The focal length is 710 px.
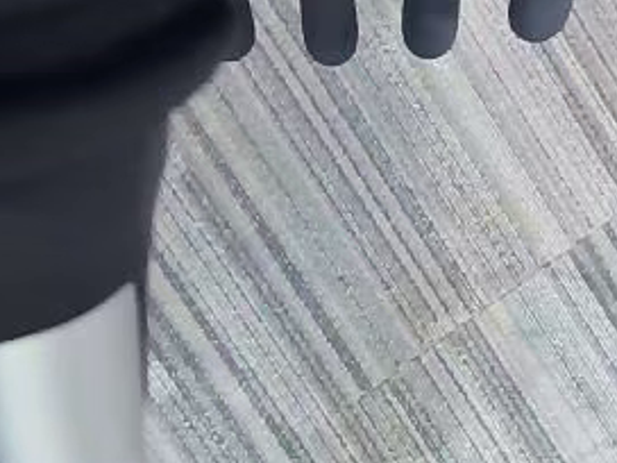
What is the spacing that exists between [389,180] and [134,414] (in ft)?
1.540

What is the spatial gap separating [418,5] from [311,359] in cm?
39.9

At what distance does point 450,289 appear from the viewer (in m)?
0.556

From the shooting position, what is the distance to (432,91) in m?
0.542

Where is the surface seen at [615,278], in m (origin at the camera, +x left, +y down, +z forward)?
(-0.252, 0.038, 0.579)

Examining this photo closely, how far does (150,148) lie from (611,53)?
580mm

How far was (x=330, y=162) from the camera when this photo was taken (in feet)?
1.748

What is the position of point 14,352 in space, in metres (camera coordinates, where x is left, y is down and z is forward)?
(0.025, 0.010, 0.063)

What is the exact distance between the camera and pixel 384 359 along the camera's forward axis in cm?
55.0

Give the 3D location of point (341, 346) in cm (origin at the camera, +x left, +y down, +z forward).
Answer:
(-2.5, 8.6, 54.4)

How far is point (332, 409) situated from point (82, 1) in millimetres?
518

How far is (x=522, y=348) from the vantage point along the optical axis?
569 millimetres

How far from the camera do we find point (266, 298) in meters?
0.532

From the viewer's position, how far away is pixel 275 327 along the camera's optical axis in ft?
1.754

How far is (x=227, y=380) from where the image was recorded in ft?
1.745

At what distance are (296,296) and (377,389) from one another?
0.316 feet

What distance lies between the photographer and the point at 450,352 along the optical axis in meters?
0.559

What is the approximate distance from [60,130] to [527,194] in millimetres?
543
